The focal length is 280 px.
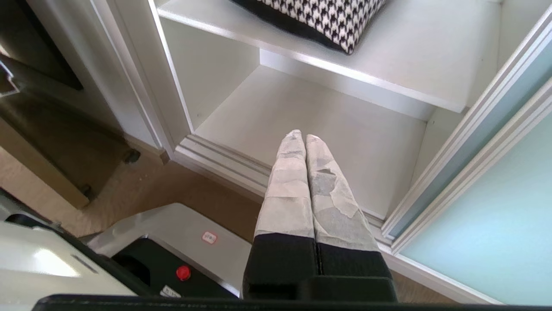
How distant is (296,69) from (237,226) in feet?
2.175

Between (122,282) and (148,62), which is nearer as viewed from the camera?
(122,282)

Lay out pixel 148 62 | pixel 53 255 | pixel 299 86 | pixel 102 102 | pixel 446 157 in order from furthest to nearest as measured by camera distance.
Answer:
1. pixel 299 86
2. pixel 102 102
3. pixel 148 62
4. pixel 446 157
5. pixel 53 255

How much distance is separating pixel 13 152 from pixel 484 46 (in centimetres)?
110.3

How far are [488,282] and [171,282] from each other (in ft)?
2.361

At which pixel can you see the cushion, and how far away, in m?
[332,20], 0.504 m

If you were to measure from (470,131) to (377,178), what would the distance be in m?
0.482

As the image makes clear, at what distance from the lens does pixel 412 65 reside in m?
0.538

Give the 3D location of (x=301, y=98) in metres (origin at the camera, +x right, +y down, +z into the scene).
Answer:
(0.093, -0.228, 1.101)

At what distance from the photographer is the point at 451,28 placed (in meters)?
0.626

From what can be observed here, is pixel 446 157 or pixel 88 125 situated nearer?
pixel 446 157

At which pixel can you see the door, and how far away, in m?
[487,233], 0.540 m

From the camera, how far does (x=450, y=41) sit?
592mm

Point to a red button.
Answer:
[182, 272]

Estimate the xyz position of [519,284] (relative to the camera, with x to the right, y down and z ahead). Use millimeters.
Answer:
(522, 274, 601)

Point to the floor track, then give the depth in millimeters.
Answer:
(224, 159), 955 millimeters

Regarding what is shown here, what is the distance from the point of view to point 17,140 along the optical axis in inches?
26.16

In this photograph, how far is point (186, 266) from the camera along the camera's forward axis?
0.587 m

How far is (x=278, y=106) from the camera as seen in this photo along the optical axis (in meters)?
1.079

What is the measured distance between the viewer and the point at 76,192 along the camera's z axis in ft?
2.956

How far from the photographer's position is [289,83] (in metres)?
1.147
